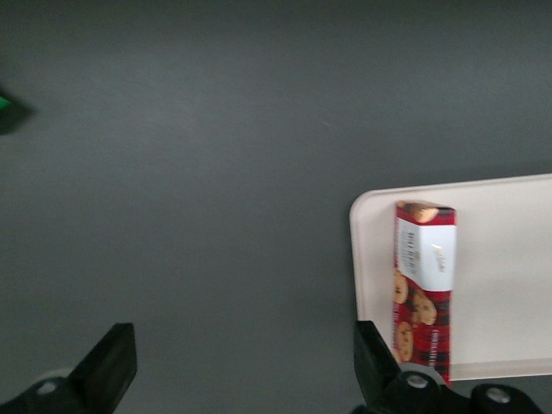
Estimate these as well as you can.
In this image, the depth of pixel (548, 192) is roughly 485 millimeters.
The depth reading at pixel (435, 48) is 466 millimeters.
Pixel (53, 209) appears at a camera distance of 504 millimeters.
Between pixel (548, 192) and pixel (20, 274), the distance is 717 millimeters.
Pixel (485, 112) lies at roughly 476 millimeters from the camera.
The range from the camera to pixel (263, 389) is 541 millimeters.
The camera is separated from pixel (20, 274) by 518 millimeters.
